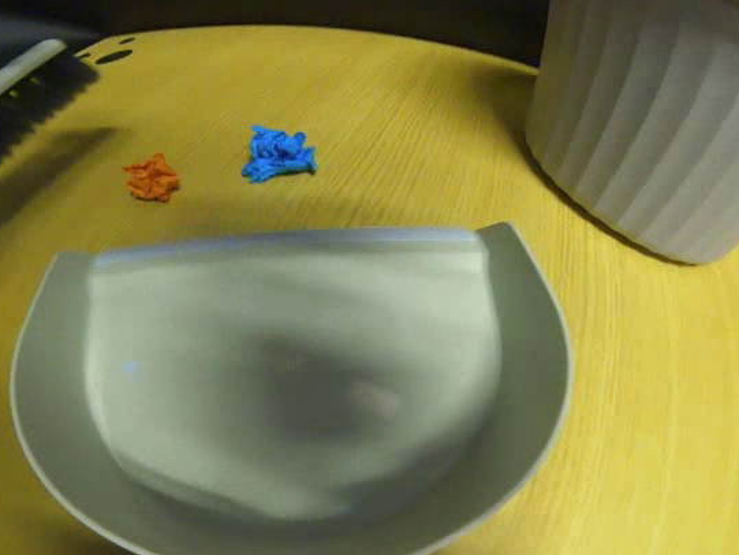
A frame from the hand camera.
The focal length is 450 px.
[INFO] the grey dustpan seen at (299,377) vs the blue scrap seen at (277,153) farther: the blue scrap
[INFO] deeper of pixel (235,368) and the orange scrap seen at (152,177): the orange scrap seen at (152,177)
[INFO] which farther pixel (590,218) vs pixel (574,453): pixel (590,218)
[INFO] relative depth pixel (350,136) wrt pixel (418,457): 0.15 m
[INFO] straight-line distance the orange scrap seen at (152,177) to the blue scrap seen at (277,153): 0.08 m
[INFO] more distant of pixel (406,327) / pixel (290,133): pixel (290,133)
